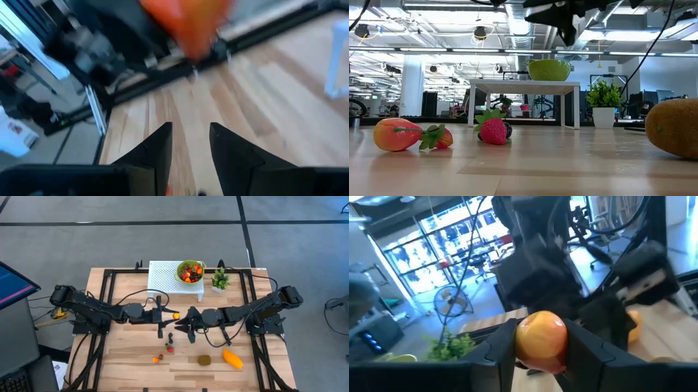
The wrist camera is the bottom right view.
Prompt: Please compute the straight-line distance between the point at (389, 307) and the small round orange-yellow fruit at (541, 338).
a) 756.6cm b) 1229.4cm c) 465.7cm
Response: c)

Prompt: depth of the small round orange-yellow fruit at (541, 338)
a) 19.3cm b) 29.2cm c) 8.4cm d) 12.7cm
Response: c)

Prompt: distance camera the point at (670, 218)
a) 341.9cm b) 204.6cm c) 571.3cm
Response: a)

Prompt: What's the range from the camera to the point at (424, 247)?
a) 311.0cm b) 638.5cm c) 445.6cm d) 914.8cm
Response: c)

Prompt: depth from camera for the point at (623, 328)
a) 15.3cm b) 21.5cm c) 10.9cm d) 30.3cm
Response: a)

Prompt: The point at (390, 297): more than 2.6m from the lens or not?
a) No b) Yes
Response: b)

